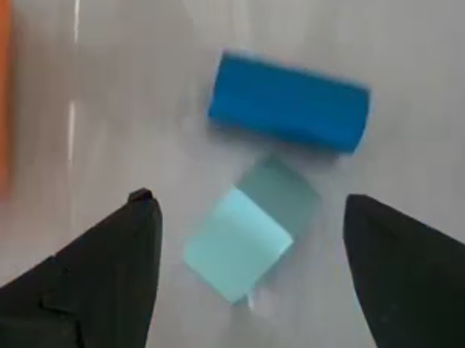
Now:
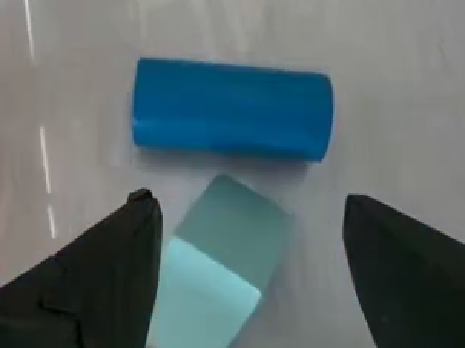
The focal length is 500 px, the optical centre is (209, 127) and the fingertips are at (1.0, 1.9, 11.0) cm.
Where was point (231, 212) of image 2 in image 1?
[274, 182]
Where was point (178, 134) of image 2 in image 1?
[245, 115]
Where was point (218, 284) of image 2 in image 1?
[261, 228]
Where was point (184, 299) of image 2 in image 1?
[232, 239]
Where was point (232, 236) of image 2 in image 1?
[277, 196]
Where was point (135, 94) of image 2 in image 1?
[217, 82]
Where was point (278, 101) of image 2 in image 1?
[326, 103]
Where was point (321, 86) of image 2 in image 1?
[360, 98]
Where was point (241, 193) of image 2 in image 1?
[283, 170]
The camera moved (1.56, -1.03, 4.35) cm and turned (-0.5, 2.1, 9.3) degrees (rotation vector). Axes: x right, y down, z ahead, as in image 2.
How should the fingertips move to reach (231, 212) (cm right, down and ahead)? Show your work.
Match in image 1: (274, 182)
Lens distortion: small
With the camera's turn undone = (274, 182) rotated by (0.5, -2.1, -9.3) degrees = (263, 168)
Disparity in y = 168 - 212 = -44 px
Pixels from centre = 168 - 127 = 41 px
Depth = (focal length * move down - pixels from centre * move ahead) / disparity = (500 * (-1.03) - 41 * 4.35) / (-44) = (-515 - 178.35) / (-44) = -693.35 / (-44) = 15.8 cm
Right of the camera = (x - centre x) * depth / focal length = (231 - 209) * 15.8 / 500 = 0.7 cm
Down from the camera = (y - centre y) * depth / focal length = (212 - 127) * 15.8 / 500 = 2.7 cm
From the fingertips = (right, down, depth) - fingertips = (0.7, 2.7, 15.8) - (1.0, 1.9, 11.0) = (-0.3, 0.8, 4.8) cm
Between the fingers? no
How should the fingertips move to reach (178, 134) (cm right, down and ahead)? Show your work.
Match in image 1: (245, 115)
Lens distortion: small
With the camera's turn undone = (245, 115) rotated by (0.5, -2.1, -9.3) degrees = (224, 107)
Disparity in x = 224 - 178 = 46 px
Pixels from centre = 224 - 209 = 15 px
Depth = (focal length * move right - pixels from centre * move ahead) / disparity = (500 * 1.56 - 15 * 4.35) / 46 = (780 - 65.25) / 46 = 714.75 / 46 = 15.5 cm
Right of the camera = (x - centre x) * depth / focal length = (178 - 209) * 15.5 / 500 = -1.0 cm
Down from the camera = (y - centre y) * depth / focal length = (134 - 127) * 15.5 / 500 = 0.2 cm
From the fingertips = (right, down, depth) - fingertips = (-1.0, 0.2, 15.5) - (1.0, 1.9, 11.0) = (-2.0, -1.7, 4.5) cm
Between the fingers? no
